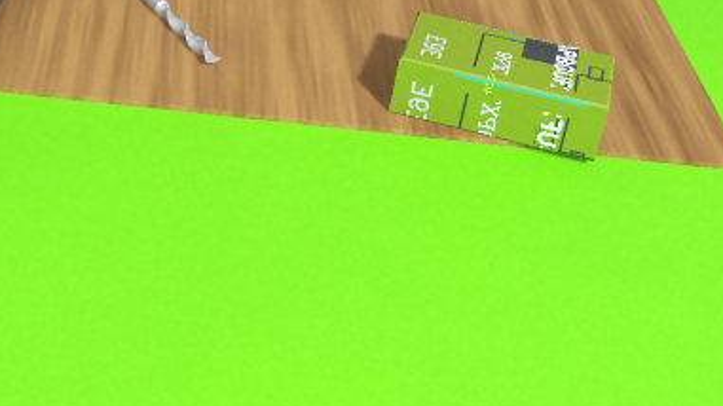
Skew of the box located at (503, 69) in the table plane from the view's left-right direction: 11°
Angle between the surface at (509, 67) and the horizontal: 0°
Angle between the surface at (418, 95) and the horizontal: 90°
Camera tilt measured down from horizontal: 33°
